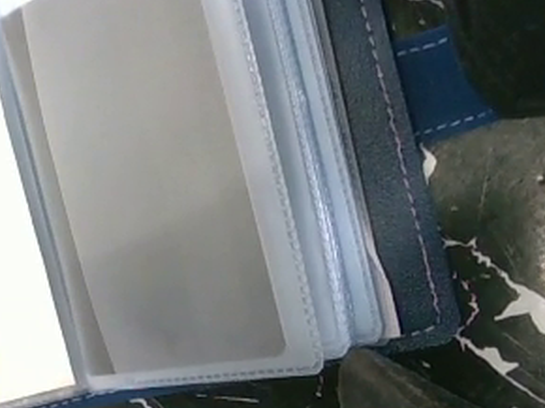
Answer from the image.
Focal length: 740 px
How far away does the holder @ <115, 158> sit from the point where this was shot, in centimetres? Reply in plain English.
Looking through the camera, the holder @ <115, 158> is about 15.5 centimetres away.
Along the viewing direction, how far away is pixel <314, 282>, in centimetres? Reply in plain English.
The depth of pixel <314, 282> is 15.0 centimetres.
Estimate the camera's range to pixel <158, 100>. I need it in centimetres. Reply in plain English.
Pixel <158, 100> is at a depth of 14.8 centimetres.
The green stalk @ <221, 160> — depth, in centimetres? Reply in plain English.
I can't tell, because I don't see any green stalk.
